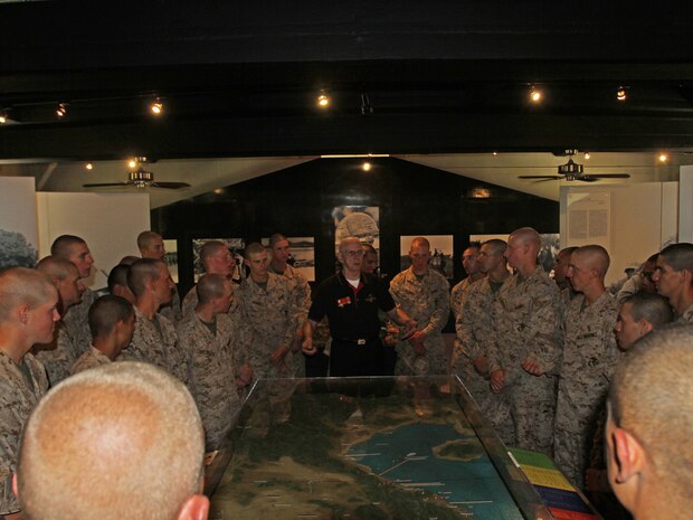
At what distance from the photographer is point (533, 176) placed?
878 centimetres

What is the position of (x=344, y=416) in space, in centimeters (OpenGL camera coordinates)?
(-1, -89, -331)

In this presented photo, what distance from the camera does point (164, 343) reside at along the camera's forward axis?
3.62 metres

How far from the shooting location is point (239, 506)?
2298 mm

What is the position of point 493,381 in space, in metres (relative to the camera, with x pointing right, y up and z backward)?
(1.15, -0.96, -4.54)

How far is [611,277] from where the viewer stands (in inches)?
295

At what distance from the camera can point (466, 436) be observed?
2.95 meters

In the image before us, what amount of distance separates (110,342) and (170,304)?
2709 mm

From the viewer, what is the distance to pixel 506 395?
4.58 m

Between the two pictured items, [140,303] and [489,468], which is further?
[140,303]

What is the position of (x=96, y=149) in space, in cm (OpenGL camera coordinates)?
(-248, 110, -581)

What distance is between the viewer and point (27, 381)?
2.34 metres

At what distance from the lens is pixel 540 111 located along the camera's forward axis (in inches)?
214

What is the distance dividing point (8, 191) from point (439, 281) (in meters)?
4.65

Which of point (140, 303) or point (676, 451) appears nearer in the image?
point (676, 451)

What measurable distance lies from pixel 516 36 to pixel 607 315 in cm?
177

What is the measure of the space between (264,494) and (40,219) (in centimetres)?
587

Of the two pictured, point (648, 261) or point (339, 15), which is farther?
point (648, 261)

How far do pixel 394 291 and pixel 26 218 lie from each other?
4.02 m

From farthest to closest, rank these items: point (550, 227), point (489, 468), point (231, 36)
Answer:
point (550, 227), point (231, 36), point (489, 468)

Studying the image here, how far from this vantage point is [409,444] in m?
2.88

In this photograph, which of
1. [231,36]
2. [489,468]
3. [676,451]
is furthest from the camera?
[231,36]

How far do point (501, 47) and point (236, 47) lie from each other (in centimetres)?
137
